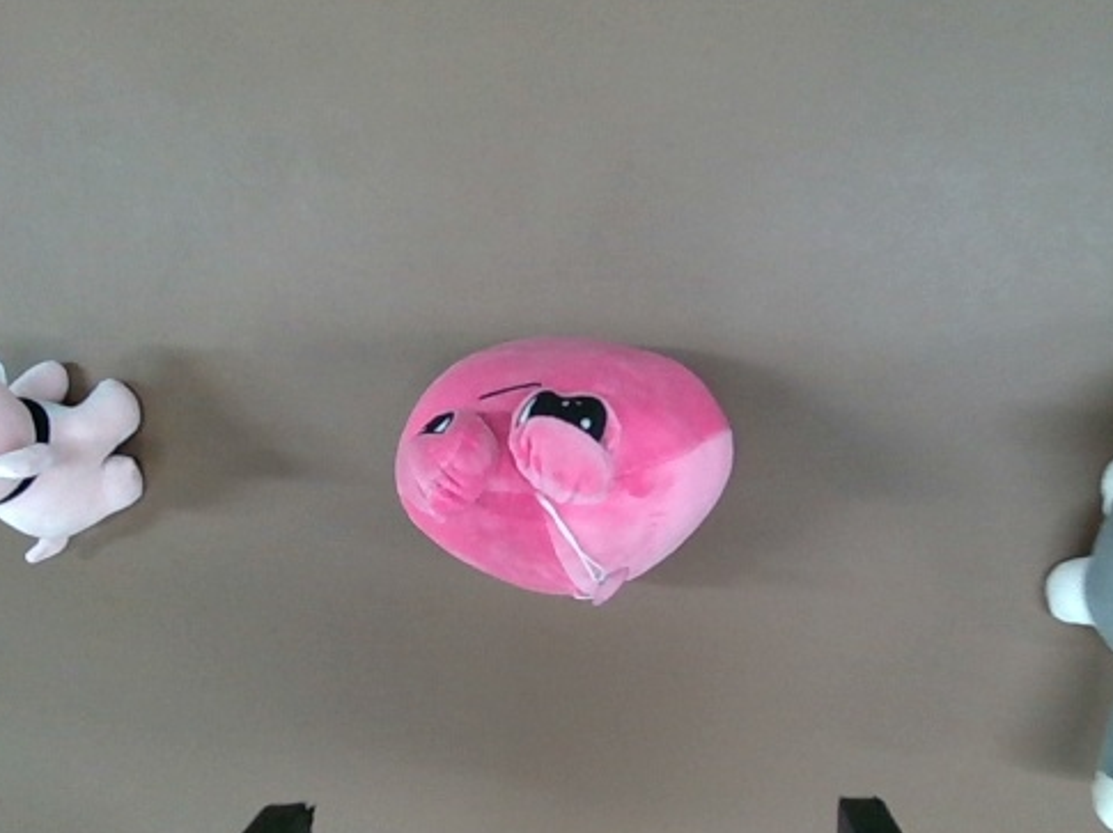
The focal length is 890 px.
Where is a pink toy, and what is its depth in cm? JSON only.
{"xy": [561, 464], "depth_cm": 39.2}
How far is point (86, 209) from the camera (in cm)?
61.7
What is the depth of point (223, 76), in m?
0.577
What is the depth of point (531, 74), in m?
0.540
